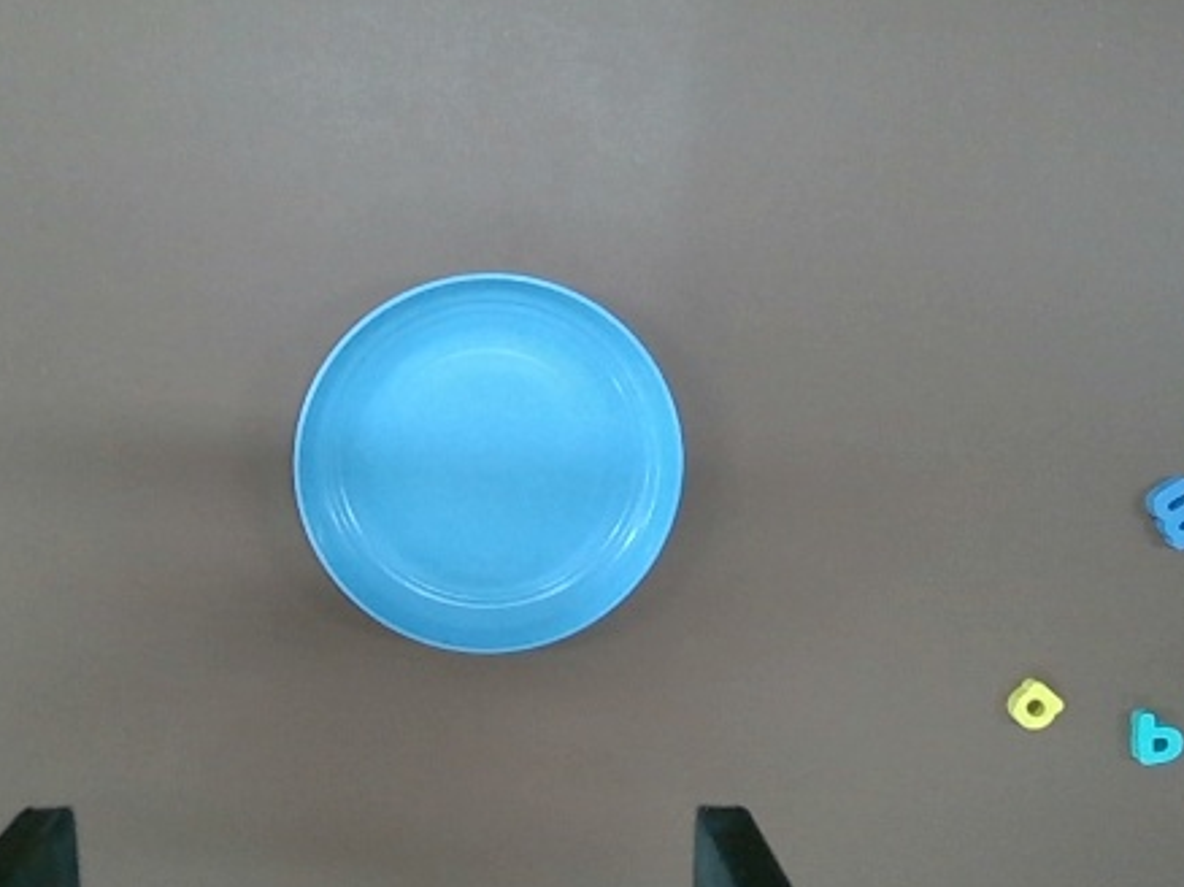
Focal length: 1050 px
The blue plate is approximately 7.7 inches in width.
The camera sees the blue plate at a depth of 21.7 inches.
